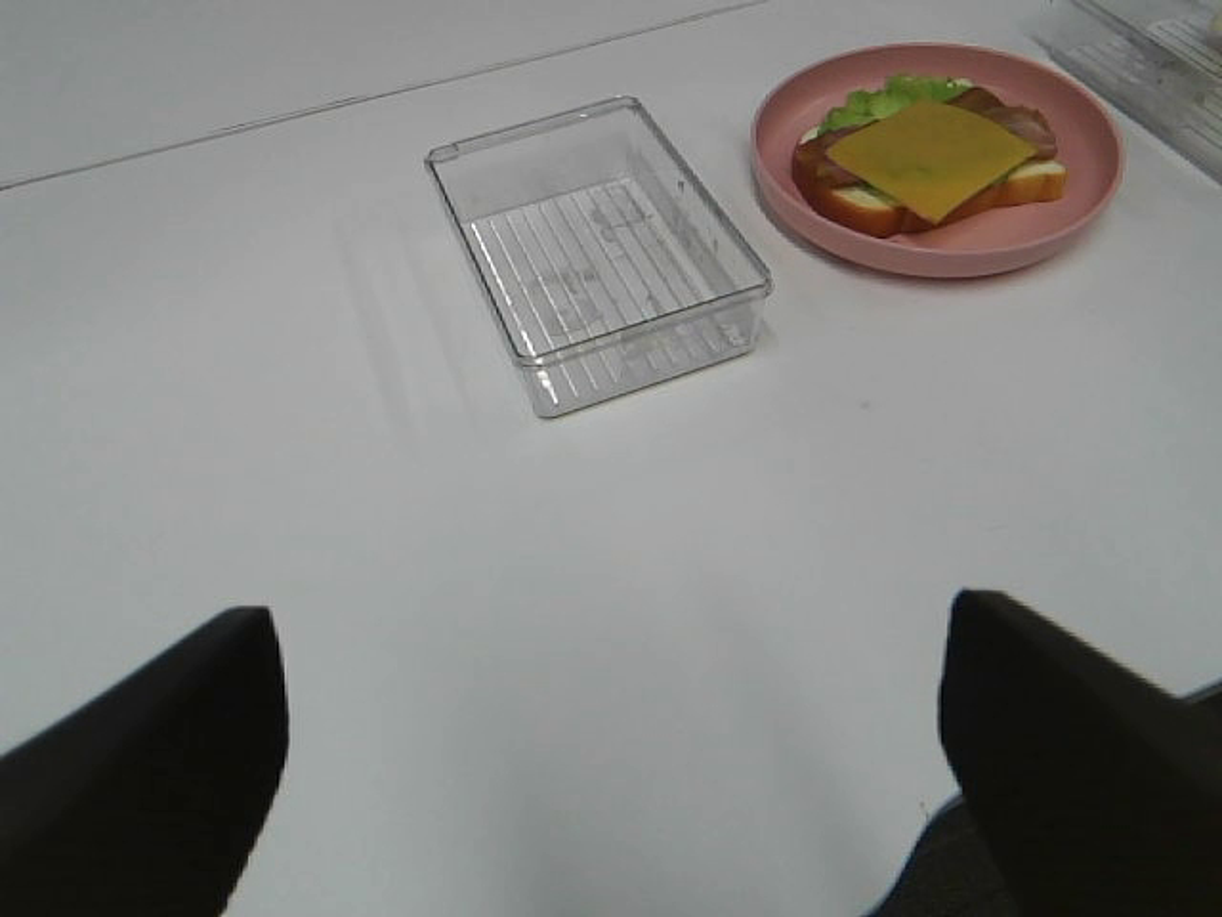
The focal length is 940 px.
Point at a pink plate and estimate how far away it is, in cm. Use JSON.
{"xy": [1012, 237], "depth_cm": 53.1}
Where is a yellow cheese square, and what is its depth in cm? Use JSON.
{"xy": [930, 153], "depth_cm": 53.9}
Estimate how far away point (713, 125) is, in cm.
63.2
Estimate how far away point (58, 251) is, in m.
0.585
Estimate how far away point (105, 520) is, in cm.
44.7
